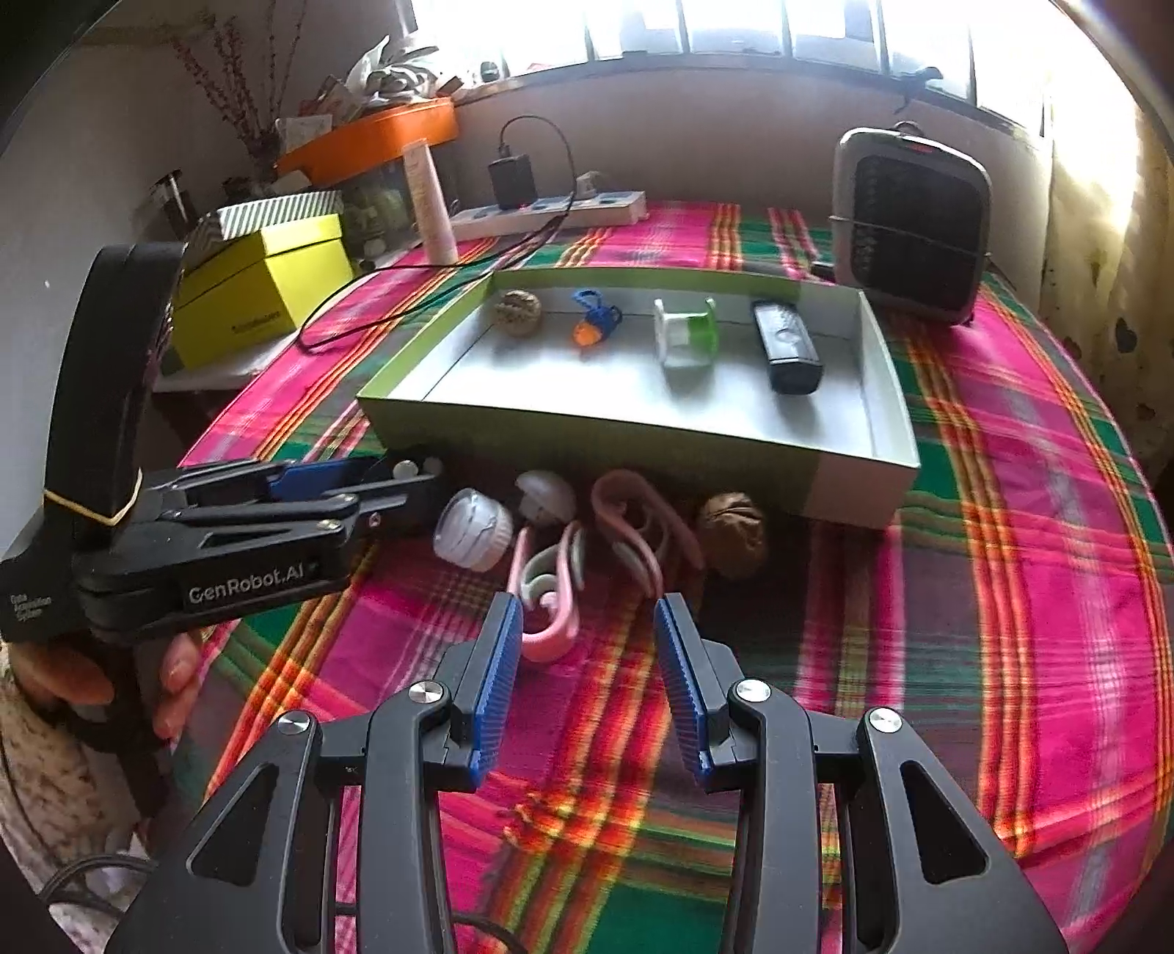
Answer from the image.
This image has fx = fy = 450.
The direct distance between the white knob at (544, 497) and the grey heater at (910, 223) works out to 0.288 metres.
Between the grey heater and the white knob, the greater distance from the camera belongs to the grey heater.
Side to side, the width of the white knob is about 0.021 metres.
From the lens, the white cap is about 0.151 metres away.
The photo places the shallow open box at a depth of 0.153 metres.
